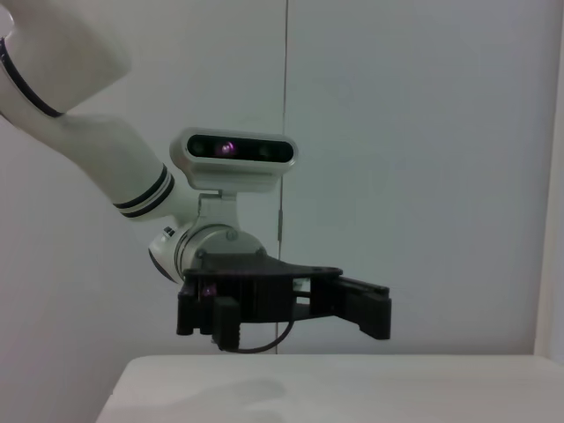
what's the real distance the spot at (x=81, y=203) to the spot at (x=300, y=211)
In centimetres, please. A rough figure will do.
Around 28 cm.
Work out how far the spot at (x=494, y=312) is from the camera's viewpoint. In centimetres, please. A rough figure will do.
Around 75 cm.
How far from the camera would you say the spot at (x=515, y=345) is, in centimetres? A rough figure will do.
Around 76 cm.
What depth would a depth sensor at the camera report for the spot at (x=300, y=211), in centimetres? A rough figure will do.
Around 71 cm.
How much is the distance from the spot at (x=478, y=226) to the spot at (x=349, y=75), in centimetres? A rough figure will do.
Around 27 cm.
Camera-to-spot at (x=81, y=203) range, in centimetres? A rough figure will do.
Around 69 cm.
